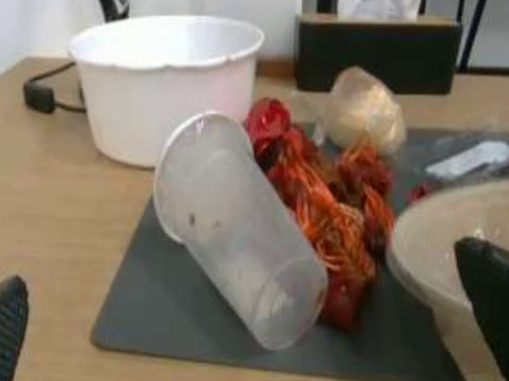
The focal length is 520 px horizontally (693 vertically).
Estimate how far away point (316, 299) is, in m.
0.33
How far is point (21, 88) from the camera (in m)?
0.79
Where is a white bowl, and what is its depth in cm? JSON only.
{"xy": [153, 71], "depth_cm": 49.8}
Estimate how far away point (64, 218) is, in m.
0.48
